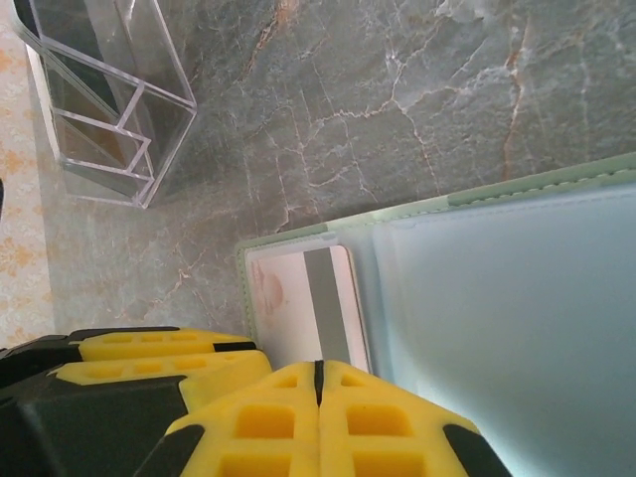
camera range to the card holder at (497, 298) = 9.1 centimeters
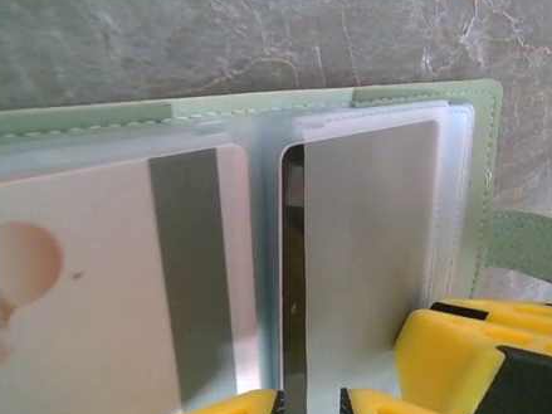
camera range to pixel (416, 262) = 14.0 centimeters
